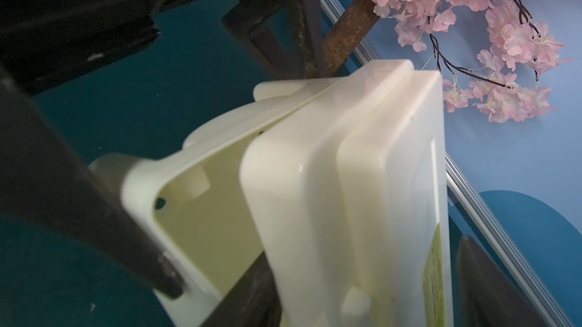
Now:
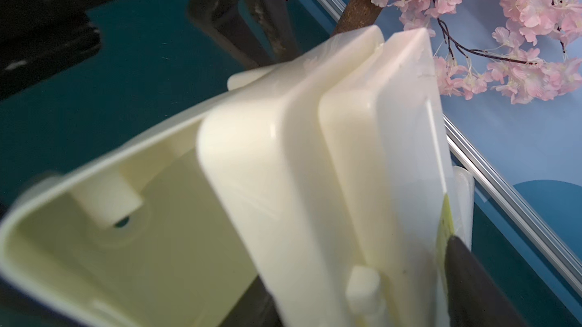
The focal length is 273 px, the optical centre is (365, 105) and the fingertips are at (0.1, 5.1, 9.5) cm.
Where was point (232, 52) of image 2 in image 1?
[261, 62]
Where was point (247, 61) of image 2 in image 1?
[275, 72]
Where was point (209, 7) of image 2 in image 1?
[250, 21]
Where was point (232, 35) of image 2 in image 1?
[263, 47]
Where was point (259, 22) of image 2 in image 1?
[299, 44]
